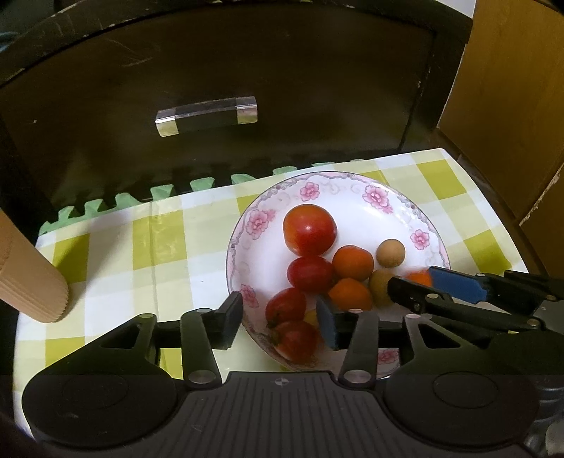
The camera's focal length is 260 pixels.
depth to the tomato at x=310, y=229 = 0.195 meters
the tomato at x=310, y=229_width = 0.042 meters
